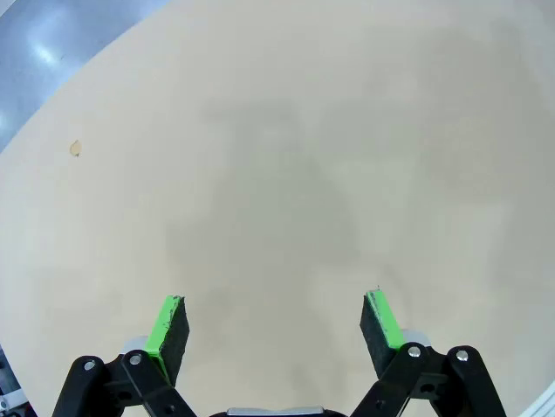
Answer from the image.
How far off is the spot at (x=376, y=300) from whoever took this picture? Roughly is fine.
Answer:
Around 13 centimeters
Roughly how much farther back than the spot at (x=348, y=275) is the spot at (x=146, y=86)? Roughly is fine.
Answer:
Around 4 centimeters
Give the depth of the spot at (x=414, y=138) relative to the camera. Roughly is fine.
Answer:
Around 26 centimeters
